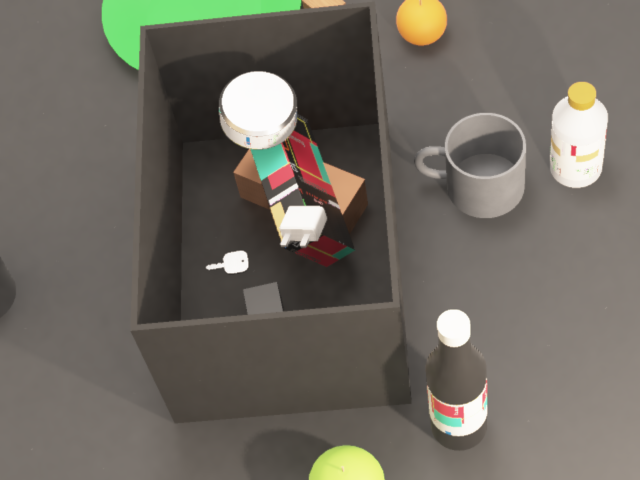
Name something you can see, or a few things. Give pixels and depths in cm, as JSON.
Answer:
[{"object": "bottle", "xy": [456, 385], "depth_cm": 136.1}]

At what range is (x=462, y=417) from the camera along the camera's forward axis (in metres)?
1.414

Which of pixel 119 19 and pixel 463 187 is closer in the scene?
pixel 463 187

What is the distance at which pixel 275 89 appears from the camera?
1.534 metres

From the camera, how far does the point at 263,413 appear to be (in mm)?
1526

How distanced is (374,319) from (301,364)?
11.5 cm

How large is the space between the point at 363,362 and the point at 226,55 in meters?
0.399

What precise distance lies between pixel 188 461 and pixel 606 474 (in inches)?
17.41

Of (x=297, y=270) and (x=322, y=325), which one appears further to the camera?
(x=297, y=270)

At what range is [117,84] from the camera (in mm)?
1793

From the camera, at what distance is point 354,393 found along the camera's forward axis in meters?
1.493

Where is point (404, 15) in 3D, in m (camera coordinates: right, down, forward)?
(0.104, -0.277, 1.737)

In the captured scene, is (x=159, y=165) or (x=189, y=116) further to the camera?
(x=189, y=116)

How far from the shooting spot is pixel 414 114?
171.9 cm

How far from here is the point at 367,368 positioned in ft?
4.734

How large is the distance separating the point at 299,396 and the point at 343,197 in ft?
0.803

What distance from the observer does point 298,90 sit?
5.417 feet

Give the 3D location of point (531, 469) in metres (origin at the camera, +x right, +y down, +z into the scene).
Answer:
(0.221, 0.240, 1.468)
